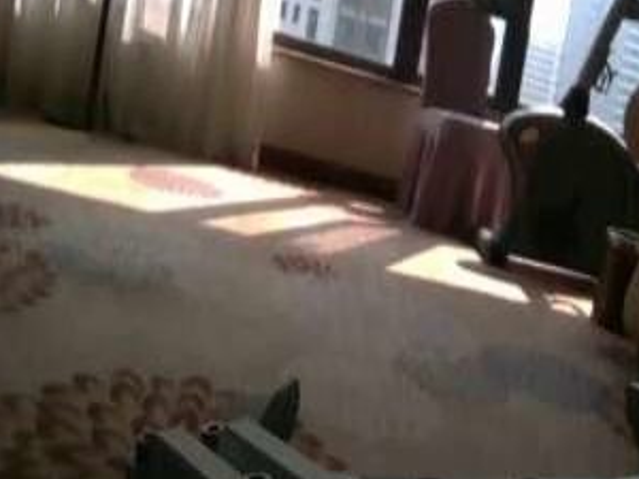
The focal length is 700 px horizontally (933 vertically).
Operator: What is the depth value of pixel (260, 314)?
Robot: About 1.71 metres.
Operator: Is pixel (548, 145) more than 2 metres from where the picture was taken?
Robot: Yes.
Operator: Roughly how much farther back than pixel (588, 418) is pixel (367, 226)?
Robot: About 1.36 metres.
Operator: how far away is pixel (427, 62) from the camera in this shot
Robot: About 3.56 metres.
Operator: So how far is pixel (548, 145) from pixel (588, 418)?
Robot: About 1.51 metres.
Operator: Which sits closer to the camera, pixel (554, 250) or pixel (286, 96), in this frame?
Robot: Pixel (554, 250).
